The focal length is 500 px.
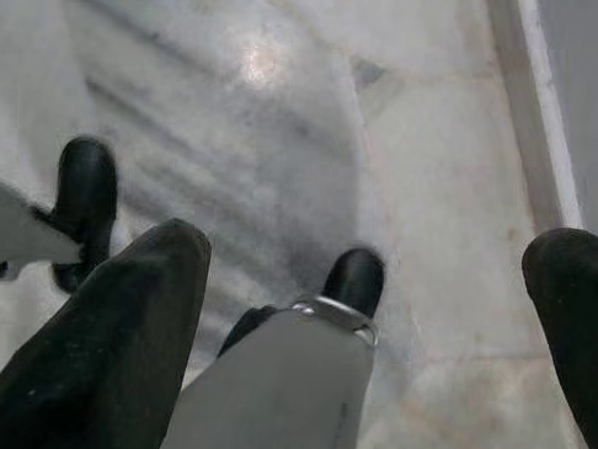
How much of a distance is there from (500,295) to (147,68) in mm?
519

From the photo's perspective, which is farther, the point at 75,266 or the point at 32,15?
the point at 32,15

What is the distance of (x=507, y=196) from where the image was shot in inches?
23.41

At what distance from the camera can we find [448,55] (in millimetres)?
588

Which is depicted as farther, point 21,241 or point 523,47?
point 523,47

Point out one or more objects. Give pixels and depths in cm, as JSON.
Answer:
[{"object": "white skirting", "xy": [529, 79], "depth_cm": 51.3}]

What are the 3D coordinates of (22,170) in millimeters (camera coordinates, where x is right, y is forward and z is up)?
(-343, 639, 68)

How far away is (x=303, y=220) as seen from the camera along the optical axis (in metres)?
0.620

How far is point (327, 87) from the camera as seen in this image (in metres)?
0.605

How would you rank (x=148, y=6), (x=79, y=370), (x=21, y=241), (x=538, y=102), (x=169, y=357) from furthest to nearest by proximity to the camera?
(x=148, y=6) > (x=538, y=102) > (x=21, y=241) > (x=169, y=357) > (x=79, y=370)

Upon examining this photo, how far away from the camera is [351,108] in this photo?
0.605m

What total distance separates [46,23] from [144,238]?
25.45 inches

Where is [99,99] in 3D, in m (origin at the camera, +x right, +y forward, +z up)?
(-0.246, 0.626, 0.155)

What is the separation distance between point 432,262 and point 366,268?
86 millimetres

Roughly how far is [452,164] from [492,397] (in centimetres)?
29.8

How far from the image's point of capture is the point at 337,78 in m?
0.603

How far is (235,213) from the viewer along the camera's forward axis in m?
0.626

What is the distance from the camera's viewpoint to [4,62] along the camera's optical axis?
62.9 cm
